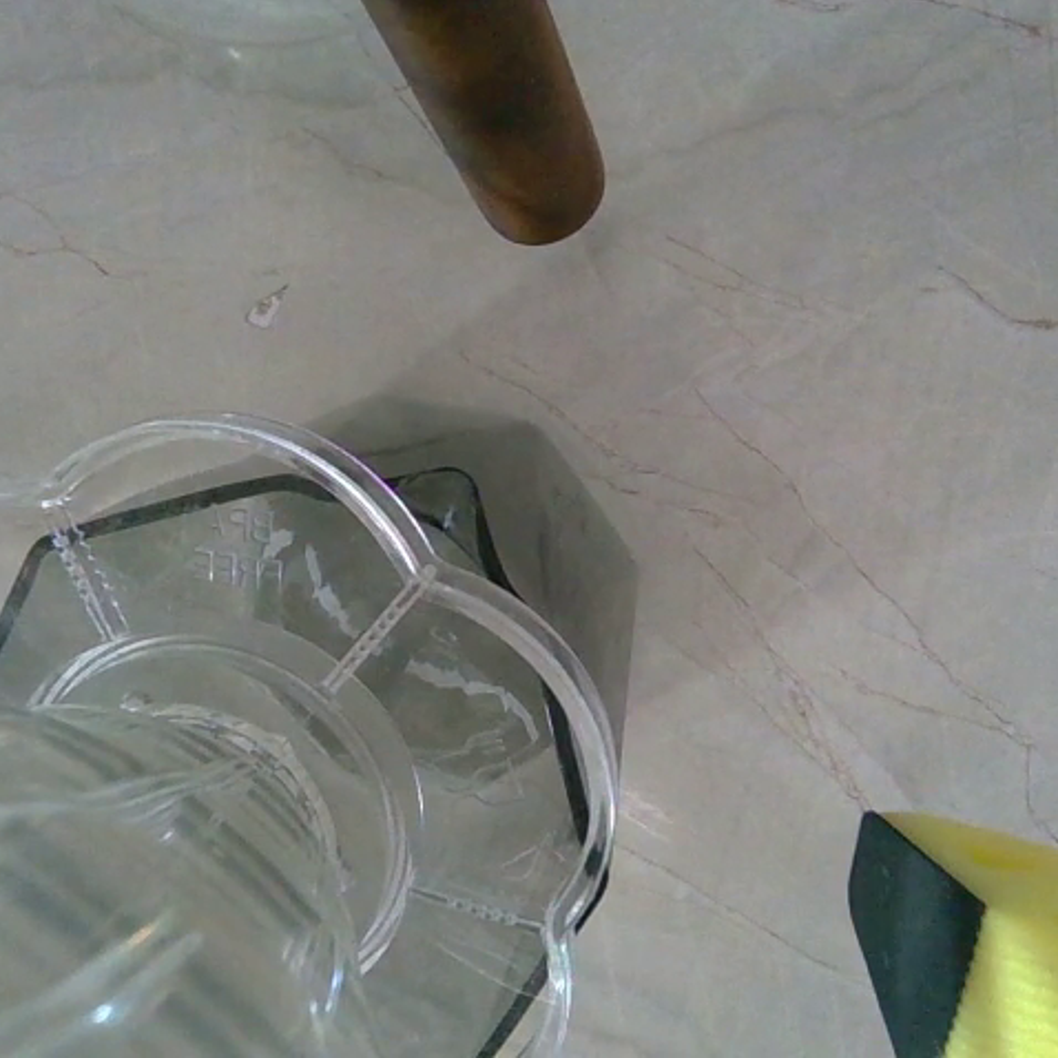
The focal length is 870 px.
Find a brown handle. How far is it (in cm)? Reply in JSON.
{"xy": [481, 60], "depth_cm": 10.8}
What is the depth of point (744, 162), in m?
0.172
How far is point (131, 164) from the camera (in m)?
0.187
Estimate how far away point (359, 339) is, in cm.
18.9
